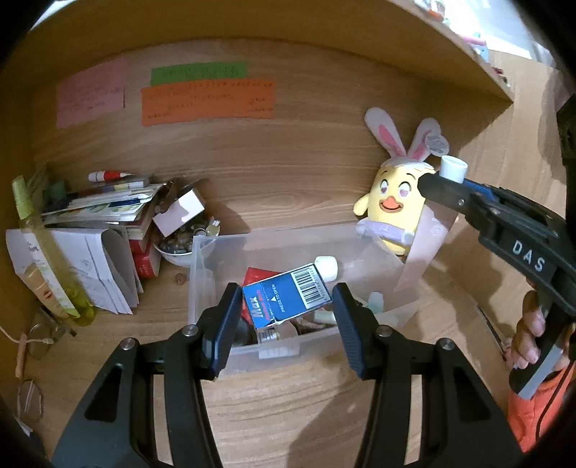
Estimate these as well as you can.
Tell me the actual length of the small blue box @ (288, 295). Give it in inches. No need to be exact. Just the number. 2
